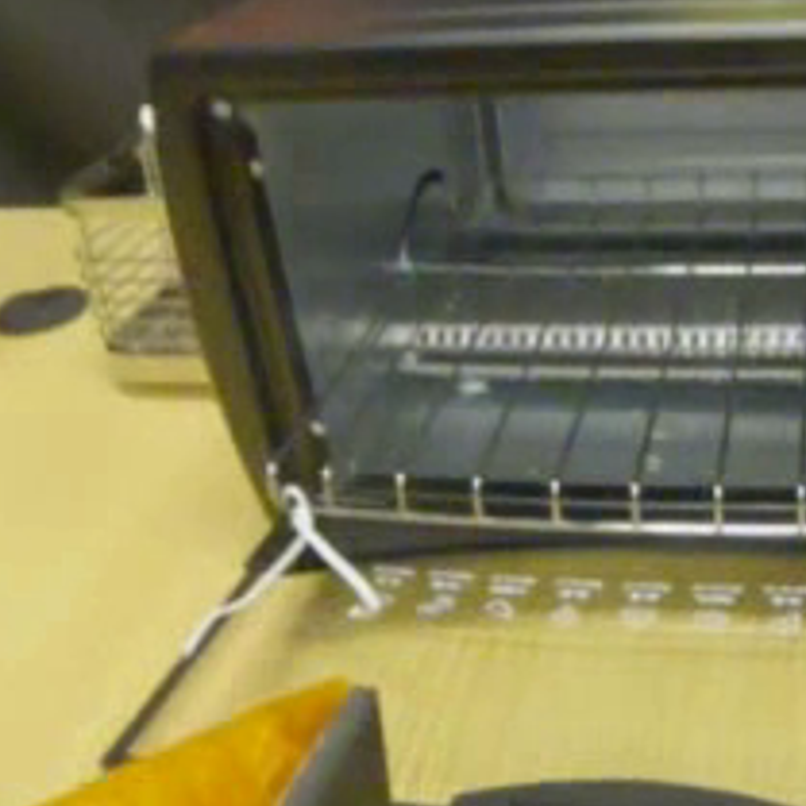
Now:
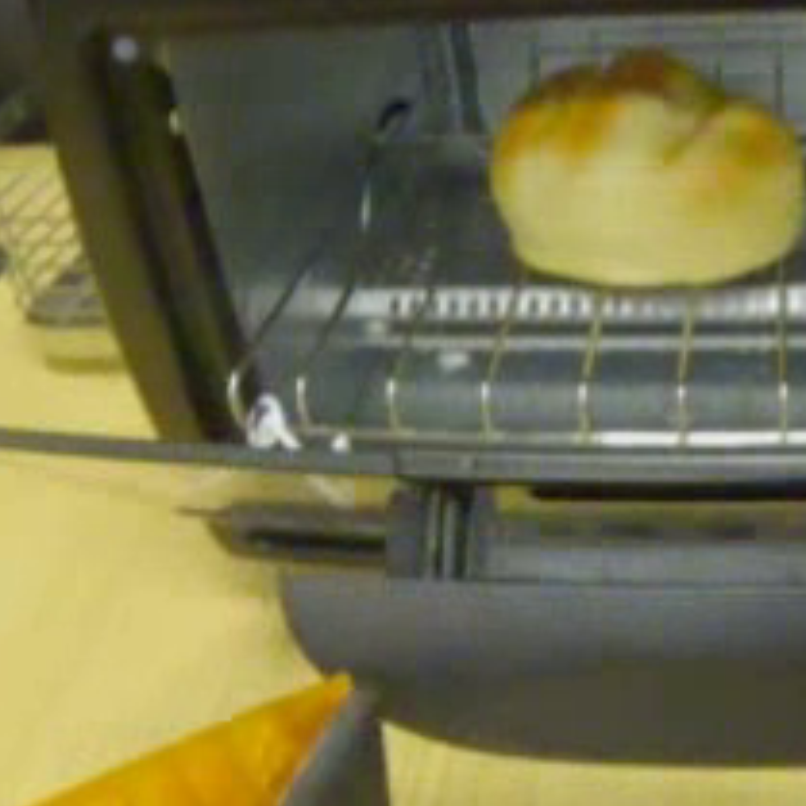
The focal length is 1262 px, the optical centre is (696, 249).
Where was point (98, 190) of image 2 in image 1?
[196, 233]
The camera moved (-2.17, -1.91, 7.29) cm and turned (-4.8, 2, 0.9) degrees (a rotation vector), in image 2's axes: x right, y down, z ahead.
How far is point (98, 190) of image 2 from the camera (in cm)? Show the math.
Match in image 1: (196, 233)
Lens distortion: too large to triangulate
Depth ≈ 24.7 cm
